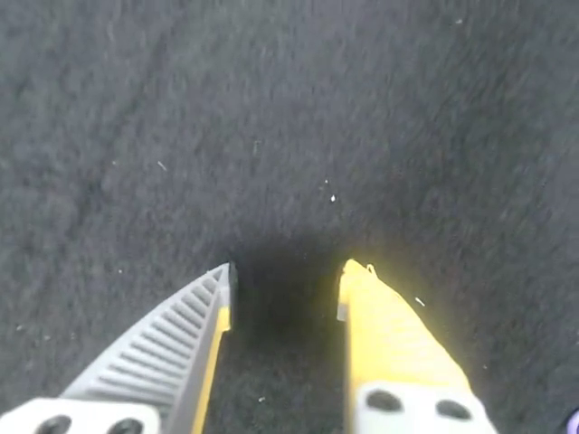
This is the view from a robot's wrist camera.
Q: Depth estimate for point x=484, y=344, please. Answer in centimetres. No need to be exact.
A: around 15 centimetres
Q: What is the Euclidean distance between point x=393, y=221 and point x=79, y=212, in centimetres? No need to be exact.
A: around 11 centimetres
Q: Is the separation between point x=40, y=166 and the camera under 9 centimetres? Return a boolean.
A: false
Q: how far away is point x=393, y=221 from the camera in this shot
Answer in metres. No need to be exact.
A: around 0.14 metres
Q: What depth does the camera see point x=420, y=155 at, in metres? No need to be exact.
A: around 0.13 metres
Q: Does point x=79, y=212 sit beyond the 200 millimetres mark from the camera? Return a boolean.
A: false
